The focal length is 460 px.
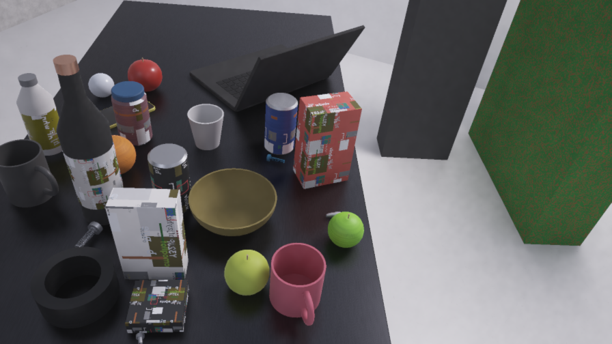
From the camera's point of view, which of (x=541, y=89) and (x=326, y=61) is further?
(x=541, y=89)

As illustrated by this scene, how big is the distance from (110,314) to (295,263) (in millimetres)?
288

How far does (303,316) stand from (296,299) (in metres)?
0.029

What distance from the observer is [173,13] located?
1.519 metres

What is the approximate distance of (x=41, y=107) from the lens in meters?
0.873

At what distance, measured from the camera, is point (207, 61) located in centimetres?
129.9

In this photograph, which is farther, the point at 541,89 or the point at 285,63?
the point at 541,89

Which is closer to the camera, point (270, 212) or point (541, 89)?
point (270, 212)

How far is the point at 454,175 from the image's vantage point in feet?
7.963

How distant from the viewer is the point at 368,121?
8.978ft

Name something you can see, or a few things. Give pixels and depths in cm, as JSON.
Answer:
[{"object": "mug", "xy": [27, 176], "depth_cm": 79.2}, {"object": "ball", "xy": [101, 84], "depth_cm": 107.7}, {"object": "bottle", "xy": [38, 114], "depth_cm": 87.7}, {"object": "bolt", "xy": [89, 235], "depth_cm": 77.5}]

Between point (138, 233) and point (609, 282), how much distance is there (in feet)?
6.726

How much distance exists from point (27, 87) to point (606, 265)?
2.264 m

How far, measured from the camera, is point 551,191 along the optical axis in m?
1.904

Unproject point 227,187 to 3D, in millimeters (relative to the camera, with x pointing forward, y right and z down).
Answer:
(887, -152, 30)

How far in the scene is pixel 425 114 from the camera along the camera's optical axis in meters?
2.313

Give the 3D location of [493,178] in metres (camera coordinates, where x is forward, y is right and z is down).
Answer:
(2.399, 0.976, 0.034)

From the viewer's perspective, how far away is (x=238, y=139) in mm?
1037
